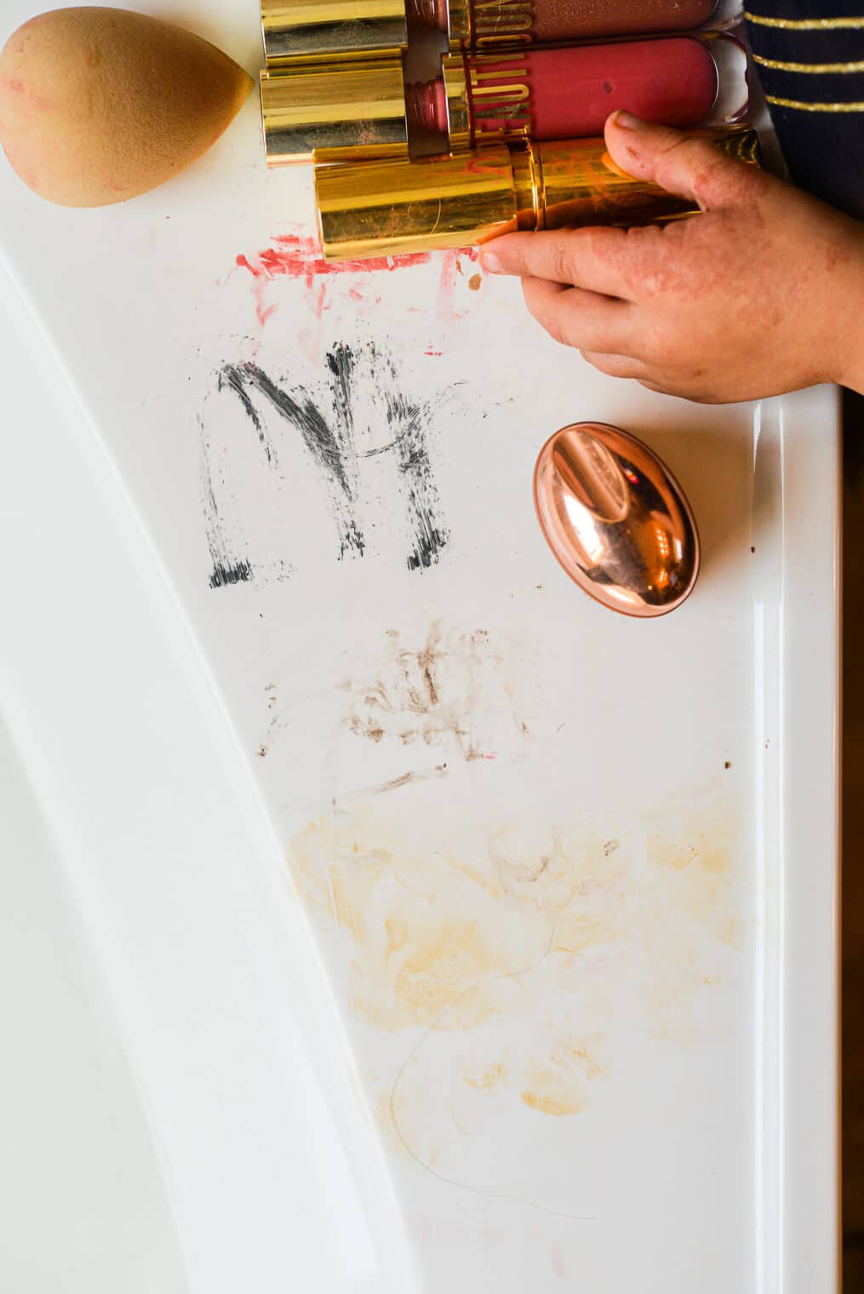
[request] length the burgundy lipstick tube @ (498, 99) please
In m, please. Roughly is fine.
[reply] around 0.11 metres
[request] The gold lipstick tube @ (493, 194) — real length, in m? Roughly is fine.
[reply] I'd guess 0.10 metres.
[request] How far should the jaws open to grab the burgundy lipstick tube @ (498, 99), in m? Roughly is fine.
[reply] Around 0.02 metres across.
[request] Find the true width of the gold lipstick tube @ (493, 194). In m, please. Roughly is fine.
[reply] 0.02 metres wide.
